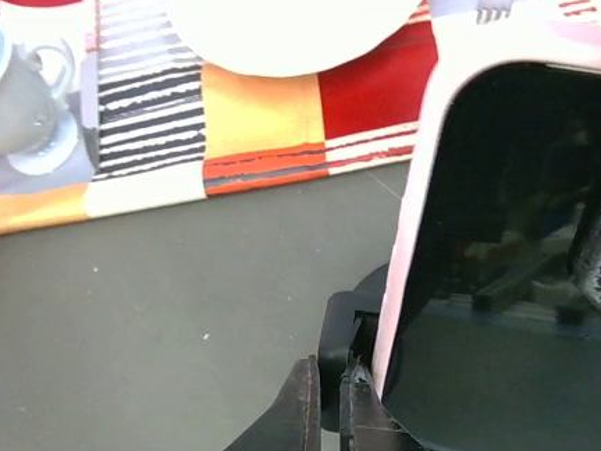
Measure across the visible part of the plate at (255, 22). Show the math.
Real size ≈ 17.2 cm
Edges: (173, 23), (402, 23)
Size in pixels = 402 - 173 = 229 px
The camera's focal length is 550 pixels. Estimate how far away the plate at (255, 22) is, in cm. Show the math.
Depth = focal length × real size / size in pixels = 550 × 17.2 / 229 = 41.3 cm
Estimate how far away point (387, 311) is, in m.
0.12
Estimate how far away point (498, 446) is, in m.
0.15
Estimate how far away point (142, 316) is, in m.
0.39
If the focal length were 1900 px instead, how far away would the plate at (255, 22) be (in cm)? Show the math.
Depth = focal length × real size / size in pixels = 1900 × 17.2 / 229 = 142.7 cm
